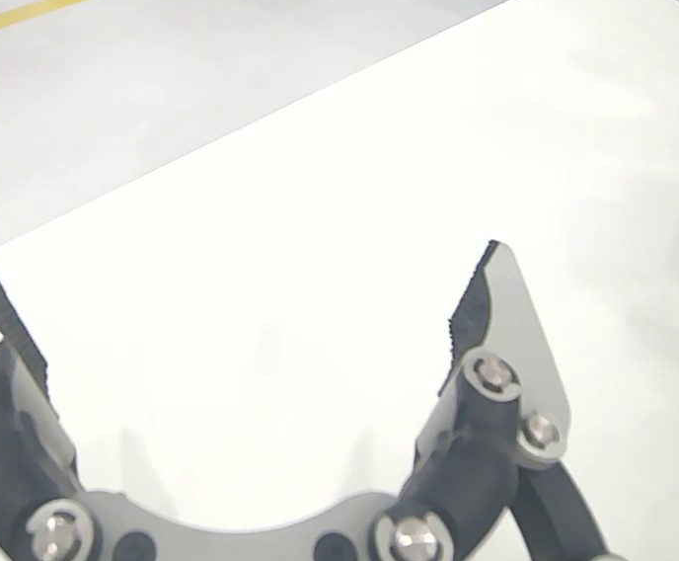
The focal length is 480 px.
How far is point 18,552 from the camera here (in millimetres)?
58

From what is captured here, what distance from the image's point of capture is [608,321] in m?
0.354

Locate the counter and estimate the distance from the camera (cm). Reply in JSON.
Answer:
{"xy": [576, 166], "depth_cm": 43.2}

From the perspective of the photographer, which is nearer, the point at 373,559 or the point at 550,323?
the point at 373,559

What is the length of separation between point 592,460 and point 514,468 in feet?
0.833

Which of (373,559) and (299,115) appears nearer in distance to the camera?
(373,559)

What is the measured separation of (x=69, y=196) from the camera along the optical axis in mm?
1006

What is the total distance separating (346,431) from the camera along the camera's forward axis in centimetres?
27.2

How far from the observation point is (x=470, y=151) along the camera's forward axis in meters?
0.414

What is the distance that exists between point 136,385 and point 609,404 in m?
0.279

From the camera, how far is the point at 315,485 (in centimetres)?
25.4

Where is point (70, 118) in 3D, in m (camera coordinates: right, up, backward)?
(-0.722, 0.436, -1.134)

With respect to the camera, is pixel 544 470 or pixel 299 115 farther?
pixel 299 115

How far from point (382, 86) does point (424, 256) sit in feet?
0.616

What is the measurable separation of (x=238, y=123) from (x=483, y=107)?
916 millimetres

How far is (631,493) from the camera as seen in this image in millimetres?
295

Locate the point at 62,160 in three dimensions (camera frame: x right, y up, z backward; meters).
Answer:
(-0.687, 0.295, -1.056)

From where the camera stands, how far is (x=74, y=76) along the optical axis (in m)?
1.223
